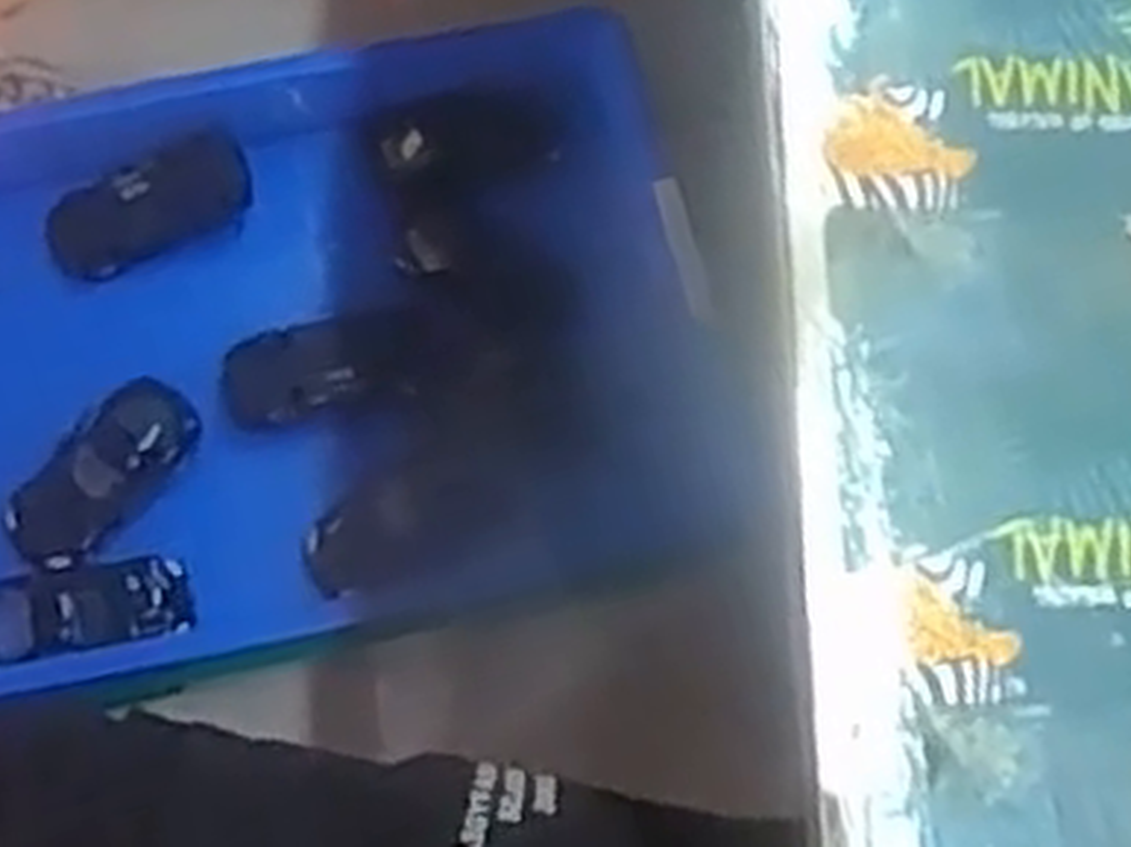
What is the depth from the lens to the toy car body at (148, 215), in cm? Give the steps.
Edge pixels: (48, 253), (246, 163)
Actual span across the line of sight ≈ 14.2 cm
Apparent span = √((246 − 48)² + (253 − 163)²) = 217 px
Focal length ≈ 1820 px
Depth = focal length × actual span ÷ apparent span = 1820 × 14.2 ÷ 217 = 119.1 cm
